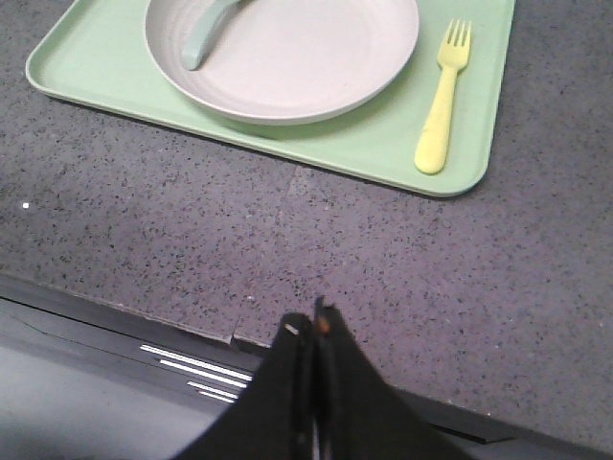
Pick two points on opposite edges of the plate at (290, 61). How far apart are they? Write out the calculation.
Real size ~ 19.3 cm
Opposite edges: (154, 62), (406, 62)
Apparent size = 406 - 154 = 252 px
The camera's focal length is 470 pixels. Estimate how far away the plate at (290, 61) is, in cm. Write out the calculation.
Distance from the camera = focal length * real size / apparent size = 470 * 19.3 / 252 = 36.0 cm
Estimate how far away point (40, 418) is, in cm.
105.0
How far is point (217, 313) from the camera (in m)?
0.30
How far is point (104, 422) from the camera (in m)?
1.04
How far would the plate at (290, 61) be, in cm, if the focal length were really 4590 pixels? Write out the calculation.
Distance from the camera = focal length * real size / apparent size = 4590 * 19.3 / 252 = 351.5 cm
